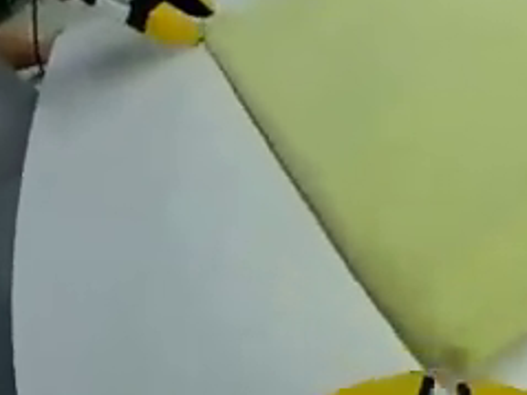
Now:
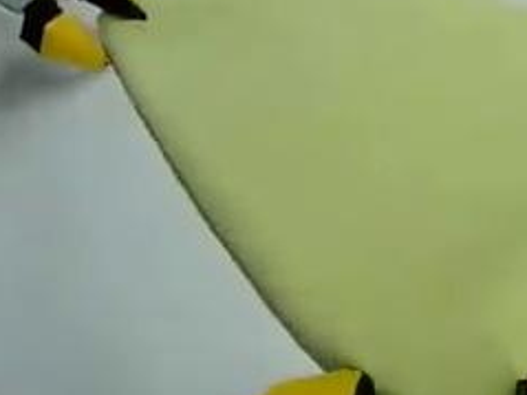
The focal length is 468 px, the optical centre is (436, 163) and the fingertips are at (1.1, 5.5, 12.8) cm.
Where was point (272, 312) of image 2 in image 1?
[333, 242]
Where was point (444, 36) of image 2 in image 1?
[504, 36]
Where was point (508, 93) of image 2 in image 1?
out of view
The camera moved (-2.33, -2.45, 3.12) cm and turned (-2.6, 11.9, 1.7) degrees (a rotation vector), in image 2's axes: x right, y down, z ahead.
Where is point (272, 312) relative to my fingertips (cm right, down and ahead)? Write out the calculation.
Match in image 1: (333, 242)
Lens distortion: too large to triangulate
Estimated depth ≈ 13.5 cm
Right of the camera ≈ -5.1 cm
Down from the camera ≈ 4.7 cm
From the fingertips = (right, down, depth) - fingertips = (-5.1, 4.7, 13.5) - (1.1, 5.5, 12.8) = (-6.2, -0.8, 0.7) cm
Between the fingers? no
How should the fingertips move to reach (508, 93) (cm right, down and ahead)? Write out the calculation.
Match in image 1: out of view, so can't triangulate
Estimated depth ≈ 21.8 cm
Right of the camera = (x - centre x) × depth / focal length = (508 - 436) × 21.8 / 468 = 3.4 cm
Down from the camera = (y - centre y) × depth / focal length = (93 - 163) × 21.8 / 468 = -3.3 cm
From the fingertips = (right, down, depth) - fingertips = (3.4, -3.3, 21.8) - (1.1, 5.5, 12.8) = (2.3, -8.8, 9.0) cm
Between the fingers? no
